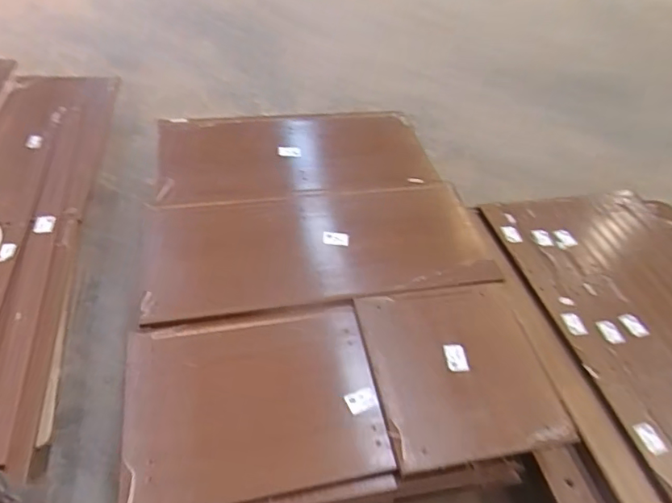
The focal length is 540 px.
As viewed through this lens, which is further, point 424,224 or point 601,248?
point 601,248

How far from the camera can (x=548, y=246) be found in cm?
154.5

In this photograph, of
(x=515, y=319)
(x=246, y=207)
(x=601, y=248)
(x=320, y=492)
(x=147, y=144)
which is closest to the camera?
(x=320, y=492)

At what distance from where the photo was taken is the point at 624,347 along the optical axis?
1314 mm

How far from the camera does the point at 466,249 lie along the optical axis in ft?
4.522

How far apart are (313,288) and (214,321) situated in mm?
239

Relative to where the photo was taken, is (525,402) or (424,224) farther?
(424,224)

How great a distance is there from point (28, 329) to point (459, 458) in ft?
3.261

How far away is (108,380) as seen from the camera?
133.3 centimetres

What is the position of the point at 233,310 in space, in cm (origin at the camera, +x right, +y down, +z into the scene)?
(-23.8, 13.7, 127.2)

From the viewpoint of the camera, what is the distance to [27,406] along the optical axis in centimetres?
116.9

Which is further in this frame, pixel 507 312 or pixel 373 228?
pixel 373 228

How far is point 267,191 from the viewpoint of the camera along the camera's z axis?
1.514 metres

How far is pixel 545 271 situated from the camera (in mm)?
1459

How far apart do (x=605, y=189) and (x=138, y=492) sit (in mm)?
1902

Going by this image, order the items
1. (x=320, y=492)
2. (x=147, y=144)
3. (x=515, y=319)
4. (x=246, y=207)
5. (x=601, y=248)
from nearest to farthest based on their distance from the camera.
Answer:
(x=320, y=492) < (x=515, y=319) < (x=246, y=207) < (x=601, y=248) < (x=147, y=144)

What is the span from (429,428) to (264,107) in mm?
1557

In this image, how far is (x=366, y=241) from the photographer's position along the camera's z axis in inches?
55.26

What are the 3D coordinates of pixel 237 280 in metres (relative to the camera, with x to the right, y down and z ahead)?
(-0.235, 0.068, 1.306)

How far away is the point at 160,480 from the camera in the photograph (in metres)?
0.956

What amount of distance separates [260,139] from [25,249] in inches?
27.21

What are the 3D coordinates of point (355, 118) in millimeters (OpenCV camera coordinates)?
(62, -422, 1704)

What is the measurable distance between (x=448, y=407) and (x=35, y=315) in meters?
0.971
